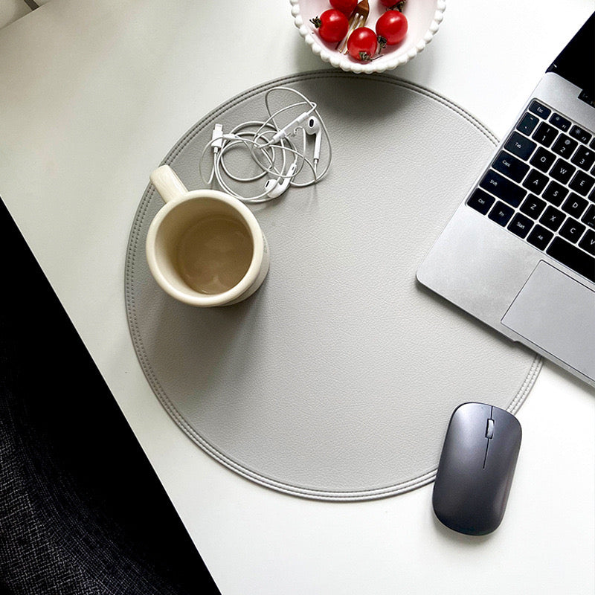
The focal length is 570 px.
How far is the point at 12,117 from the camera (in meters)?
0.67

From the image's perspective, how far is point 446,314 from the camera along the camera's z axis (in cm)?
64

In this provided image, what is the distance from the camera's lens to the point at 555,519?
643 millimetres

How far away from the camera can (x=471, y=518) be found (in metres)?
0.62

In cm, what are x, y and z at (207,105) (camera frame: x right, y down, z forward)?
(-11, -23, 67)

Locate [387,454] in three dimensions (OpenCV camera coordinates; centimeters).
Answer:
(10, 17, 64)

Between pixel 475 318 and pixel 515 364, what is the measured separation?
7 centimetres

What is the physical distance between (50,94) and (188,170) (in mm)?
183

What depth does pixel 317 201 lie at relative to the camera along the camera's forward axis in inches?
25.9

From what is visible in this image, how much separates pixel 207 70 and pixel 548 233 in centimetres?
43

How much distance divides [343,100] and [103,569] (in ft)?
1.96

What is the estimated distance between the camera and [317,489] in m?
0.64

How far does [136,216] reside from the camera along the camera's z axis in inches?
26.1

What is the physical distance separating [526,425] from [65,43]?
27.0 inches

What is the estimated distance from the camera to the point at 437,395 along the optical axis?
0.64m

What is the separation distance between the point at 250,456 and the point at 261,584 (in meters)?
0.14

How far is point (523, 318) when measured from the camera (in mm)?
636

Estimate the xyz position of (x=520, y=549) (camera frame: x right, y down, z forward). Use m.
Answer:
(0.25, 0.28, 0.64)
